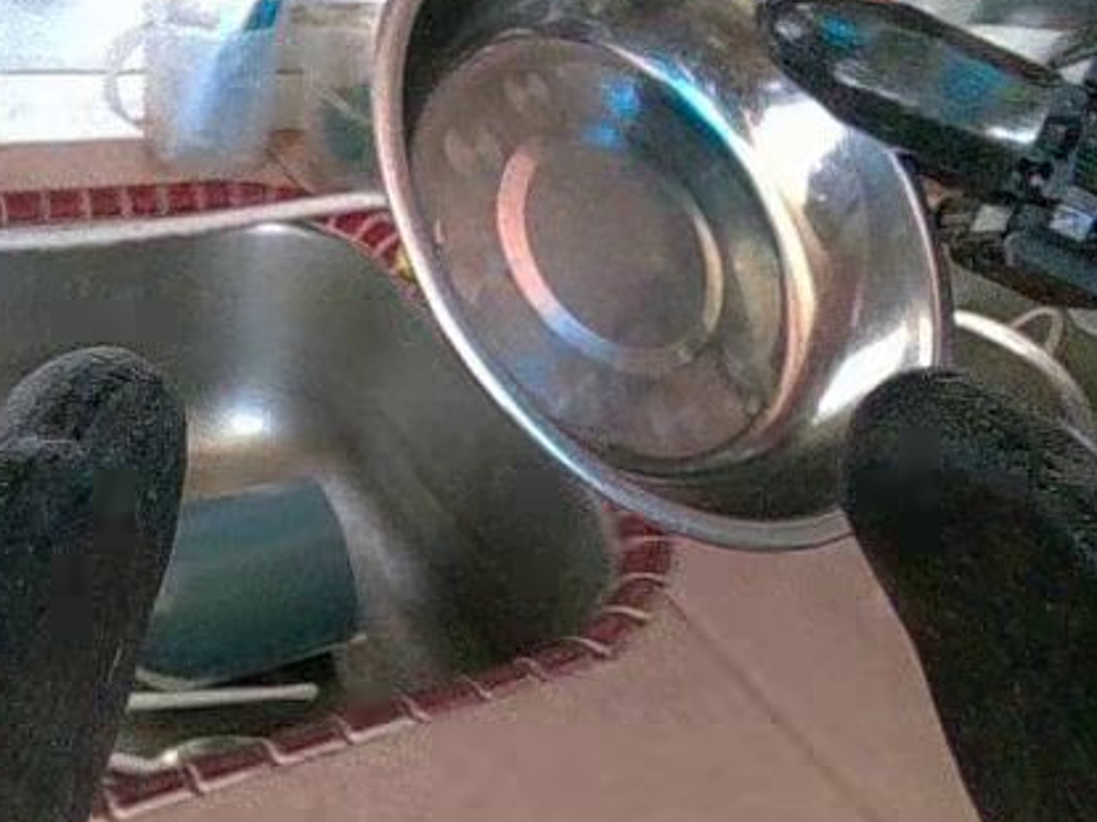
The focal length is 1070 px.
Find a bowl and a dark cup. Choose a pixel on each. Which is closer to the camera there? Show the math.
Bowl: pixel (642, 210), depth ≈ 24.3 cm
Dark cup: pixel (237, 579), depth ≈ 44.2 cm
Compare the depths: 24.3 < 44.2
Closer to the camera: bowl
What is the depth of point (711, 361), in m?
0.234
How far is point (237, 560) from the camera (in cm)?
44.6
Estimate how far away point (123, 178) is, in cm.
54.0
